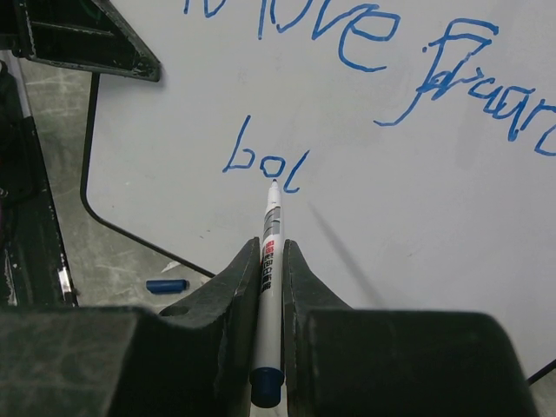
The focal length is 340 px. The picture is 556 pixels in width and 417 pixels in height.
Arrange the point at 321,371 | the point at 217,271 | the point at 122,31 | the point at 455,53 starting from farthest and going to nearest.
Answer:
the point at 217,271 > the point at 122,31 > the point at 455,53 > the point at 321,371

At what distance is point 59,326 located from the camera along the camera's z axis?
0.109 feet

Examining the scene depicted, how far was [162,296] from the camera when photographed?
1.223ft

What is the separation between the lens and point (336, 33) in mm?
205

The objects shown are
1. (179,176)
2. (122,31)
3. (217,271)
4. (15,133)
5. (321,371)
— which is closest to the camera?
(321,371)

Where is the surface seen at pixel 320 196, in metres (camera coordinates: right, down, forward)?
(0.026, -0.007, 0.255)

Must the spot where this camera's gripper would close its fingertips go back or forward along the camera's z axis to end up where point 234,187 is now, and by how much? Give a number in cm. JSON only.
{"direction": "forward", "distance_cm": 11.7}

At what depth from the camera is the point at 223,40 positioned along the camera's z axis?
220 mm

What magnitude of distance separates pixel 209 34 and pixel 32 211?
13.67 inches

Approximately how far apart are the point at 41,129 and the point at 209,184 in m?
0.333

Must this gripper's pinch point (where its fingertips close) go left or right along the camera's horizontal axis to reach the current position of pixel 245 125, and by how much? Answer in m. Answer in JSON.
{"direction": "left", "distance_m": 0.023}

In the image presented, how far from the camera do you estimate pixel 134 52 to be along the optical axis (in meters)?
0.227

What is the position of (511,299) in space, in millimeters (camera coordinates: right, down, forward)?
(174, 71, 260)

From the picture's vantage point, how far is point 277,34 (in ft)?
0.694

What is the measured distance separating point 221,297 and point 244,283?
1.2 centimetres

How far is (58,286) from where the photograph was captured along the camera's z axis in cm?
38.7

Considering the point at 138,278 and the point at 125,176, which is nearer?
the point at 125,176

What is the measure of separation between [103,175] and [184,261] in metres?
0.101

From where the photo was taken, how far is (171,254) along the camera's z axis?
30.9 cm

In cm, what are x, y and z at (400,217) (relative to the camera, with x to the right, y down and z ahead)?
(8.5, 0.8, 24.9)

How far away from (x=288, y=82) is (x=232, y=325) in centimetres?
18.6

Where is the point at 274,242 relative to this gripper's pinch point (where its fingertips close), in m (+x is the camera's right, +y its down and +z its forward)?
(0.001, -0.002, 0.004)

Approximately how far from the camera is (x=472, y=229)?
0.242 metres

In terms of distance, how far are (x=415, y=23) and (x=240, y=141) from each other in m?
0.133

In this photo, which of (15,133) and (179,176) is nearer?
(179,176)

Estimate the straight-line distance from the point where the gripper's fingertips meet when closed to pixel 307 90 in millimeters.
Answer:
122

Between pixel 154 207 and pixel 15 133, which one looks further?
pixel 15 133
